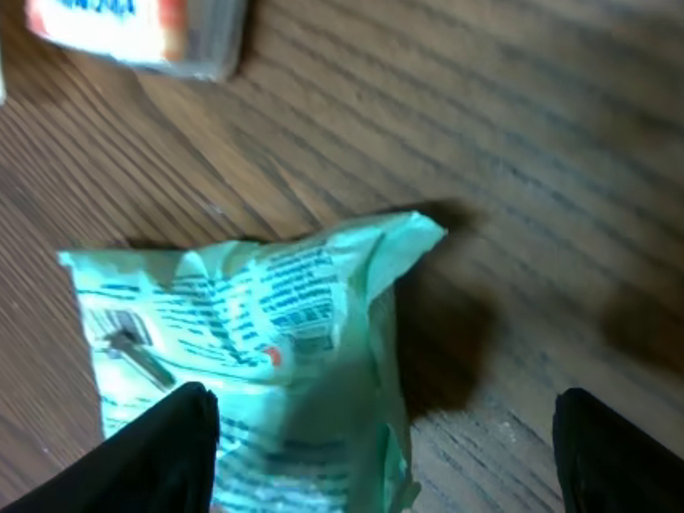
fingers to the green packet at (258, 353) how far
3.8cm
